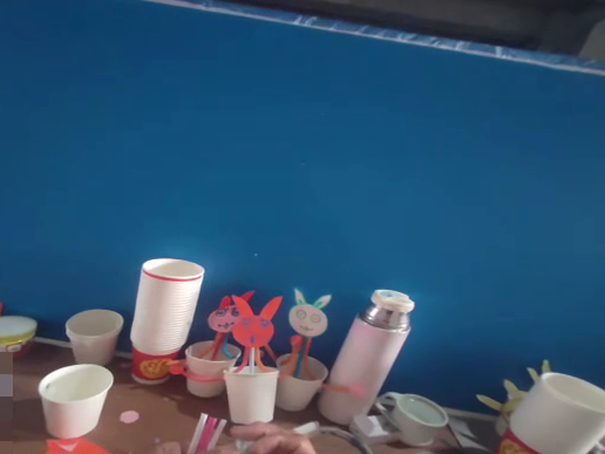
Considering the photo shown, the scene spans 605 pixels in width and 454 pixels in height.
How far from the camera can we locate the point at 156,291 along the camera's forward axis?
41.4 cm

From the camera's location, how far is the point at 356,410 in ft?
1.488

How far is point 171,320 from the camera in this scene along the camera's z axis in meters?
0.427

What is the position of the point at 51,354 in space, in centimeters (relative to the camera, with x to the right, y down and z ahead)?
(-35.7, 24.1, 46.4)

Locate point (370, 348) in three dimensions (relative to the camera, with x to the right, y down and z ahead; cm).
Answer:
(7.9, 19.4, 43.4)

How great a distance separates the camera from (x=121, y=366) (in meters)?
0.472

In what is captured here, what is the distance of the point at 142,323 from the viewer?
429 millimetres

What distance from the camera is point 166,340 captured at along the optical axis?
0.434 meters

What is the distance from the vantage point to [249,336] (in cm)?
44.5

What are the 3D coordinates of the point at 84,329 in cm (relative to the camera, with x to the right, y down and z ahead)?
(-28.0, 17.4, 42.8)

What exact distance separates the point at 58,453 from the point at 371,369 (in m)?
0.356

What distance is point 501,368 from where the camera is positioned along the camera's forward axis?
1.723ft

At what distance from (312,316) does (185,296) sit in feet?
0.555

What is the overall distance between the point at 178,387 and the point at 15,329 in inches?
10.00

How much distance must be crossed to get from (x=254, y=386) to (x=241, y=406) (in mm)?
33

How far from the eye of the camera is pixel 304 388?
46.4 cm
